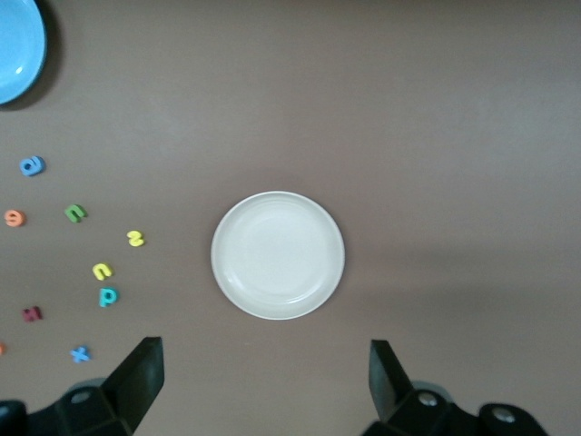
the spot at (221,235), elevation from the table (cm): 2.0
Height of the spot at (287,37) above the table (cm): 0.0
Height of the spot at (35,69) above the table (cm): 1.9
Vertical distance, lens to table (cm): 54.1
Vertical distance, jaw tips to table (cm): 38.7
